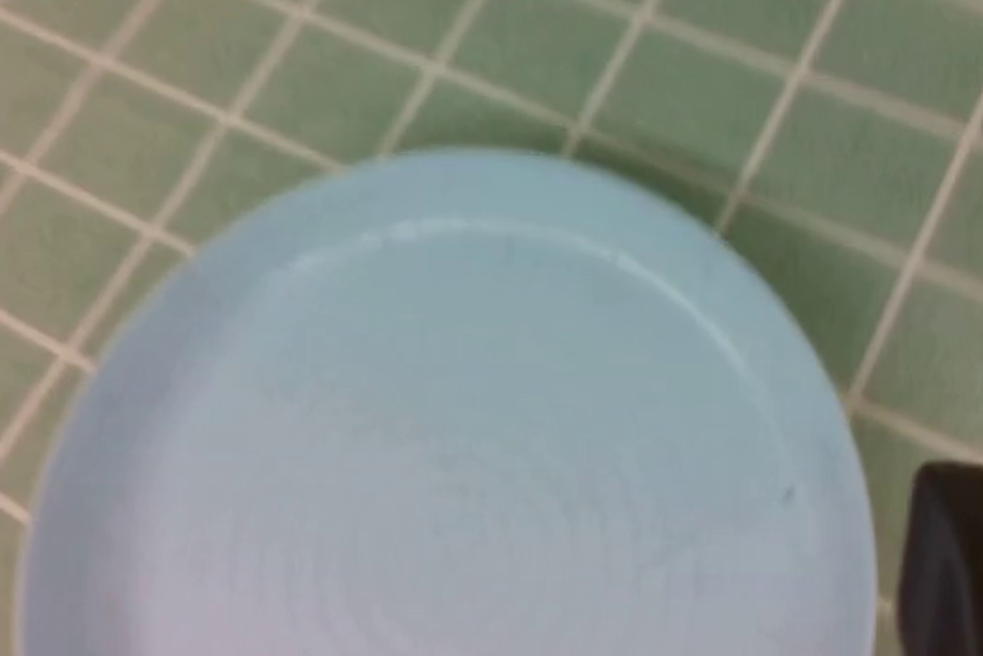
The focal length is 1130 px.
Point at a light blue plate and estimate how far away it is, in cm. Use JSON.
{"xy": [469, 409], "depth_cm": 29.6}
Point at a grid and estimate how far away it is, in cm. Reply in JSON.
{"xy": [673, 12], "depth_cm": 33.7}
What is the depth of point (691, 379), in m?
0.289
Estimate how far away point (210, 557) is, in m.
0.291
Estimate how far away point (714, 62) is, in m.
0.329
